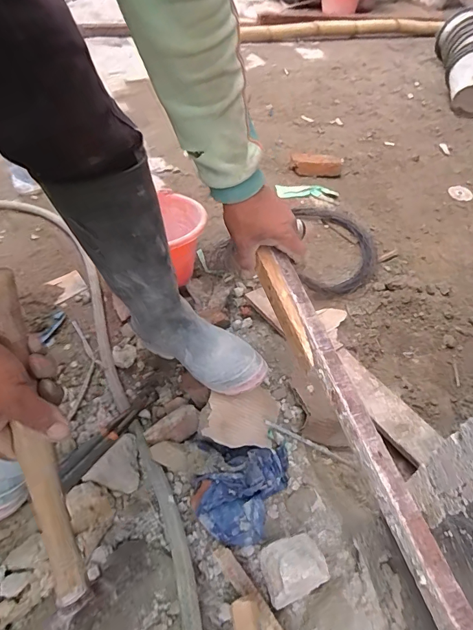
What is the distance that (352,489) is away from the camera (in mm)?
678

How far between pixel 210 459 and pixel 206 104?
0.440 m

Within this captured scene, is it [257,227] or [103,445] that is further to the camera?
[103,445]

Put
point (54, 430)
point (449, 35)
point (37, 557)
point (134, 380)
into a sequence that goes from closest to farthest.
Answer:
point (54, 430), point (37, 557), point (134, 380), point (449, 35)

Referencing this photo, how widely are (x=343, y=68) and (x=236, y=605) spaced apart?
2.247 metres

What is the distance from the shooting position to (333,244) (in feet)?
3.691

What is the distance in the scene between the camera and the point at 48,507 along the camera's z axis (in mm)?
361

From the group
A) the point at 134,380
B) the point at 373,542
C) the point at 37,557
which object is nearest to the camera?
the point at 373,542

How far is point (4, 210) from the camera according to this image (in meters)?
1.134

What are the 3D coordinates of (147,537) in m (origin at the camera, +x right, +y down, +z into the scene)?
(-0.113, 0.287, 0.529)

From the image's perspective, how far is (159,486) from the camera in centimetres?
57.3

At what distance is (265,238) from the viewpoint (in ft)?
1.607

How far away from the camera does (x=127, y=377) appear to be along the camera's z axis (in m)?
0.781

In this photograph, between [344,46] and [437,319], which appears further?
[344,46]

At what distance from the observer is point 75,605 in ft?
1.213

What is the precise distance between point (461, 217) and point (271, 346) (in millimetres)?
881

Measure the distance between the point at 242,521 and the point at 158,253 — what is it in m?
0.380

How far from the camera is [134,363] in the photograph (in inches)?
31.47

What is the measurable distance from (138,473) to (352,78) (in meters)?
2.063

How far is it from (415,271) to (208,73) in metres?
0.854

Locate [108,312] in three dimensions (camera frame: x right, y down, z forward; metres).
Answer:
(-0.275, -0.006, 0.896)

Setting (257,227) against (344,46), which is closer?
(257,227)

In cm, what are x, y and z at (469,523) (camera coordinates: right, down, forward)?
(17.0, 15.2, 28.2)
